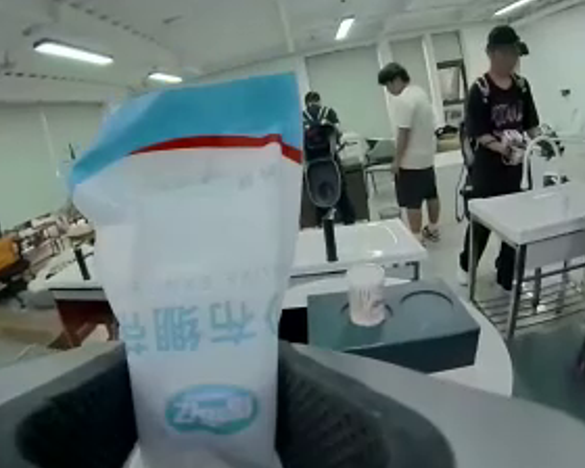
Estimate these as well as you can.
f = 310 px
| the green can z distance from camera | Not in frame. |
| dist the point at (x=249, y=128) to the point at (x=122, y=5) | 13.2 feet. |
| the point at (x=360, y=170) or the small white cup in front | The small white cup. |
